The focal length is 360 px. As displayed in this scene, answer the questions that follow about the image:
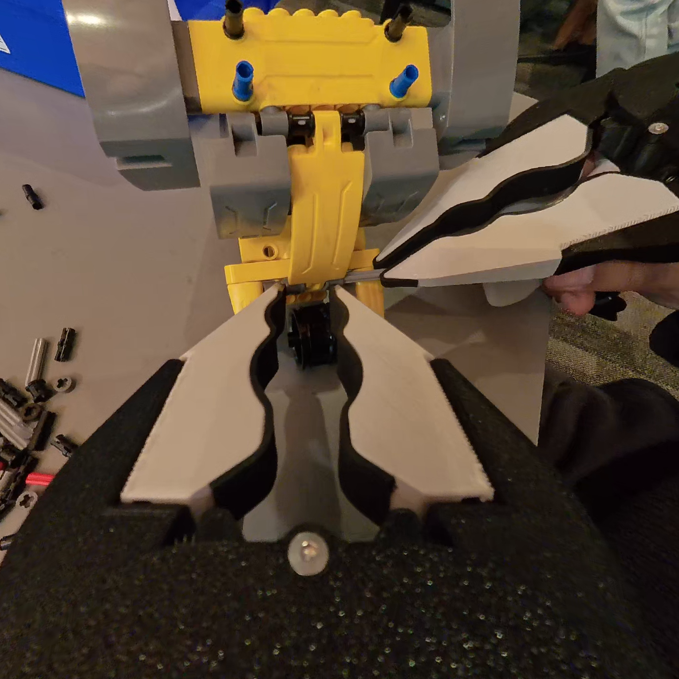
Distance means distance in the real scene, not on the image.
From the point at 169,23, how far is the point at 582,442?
13.64 inches

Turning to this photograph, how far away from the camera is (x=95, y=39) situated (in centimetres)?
7.9

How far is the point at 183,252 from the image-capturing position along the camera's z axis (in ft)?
0.638

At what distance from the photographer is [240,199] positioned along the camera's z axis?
105 millimetres

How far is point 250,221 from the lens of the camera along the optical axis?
117mm

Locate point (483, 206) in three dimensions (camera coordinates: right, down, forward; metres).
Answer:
(0.059, -0.056, 0.153)

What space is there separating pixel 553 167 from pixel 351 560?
163 millimetres

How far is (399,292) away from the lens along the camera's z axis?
21.2cm

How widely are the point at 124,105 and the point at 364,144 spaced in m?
0.070

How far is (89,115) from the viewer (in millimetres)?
224

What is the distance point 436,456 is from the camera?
7.3cm

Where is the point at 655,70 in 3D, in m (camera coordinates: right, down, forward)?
(0.126, -0.109, 0.151)

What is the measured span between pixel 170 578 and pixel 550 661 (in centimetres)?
4.8

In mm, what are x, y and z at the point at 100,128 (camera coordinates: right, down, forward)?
(-62, -55, 86)

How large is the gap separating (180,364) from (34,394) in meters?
0.105

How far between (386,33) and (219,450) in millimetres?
128

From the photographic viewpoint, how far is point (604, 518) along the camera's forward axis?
23.9 centimetres

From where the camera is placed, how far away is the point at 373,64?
0.355 feet
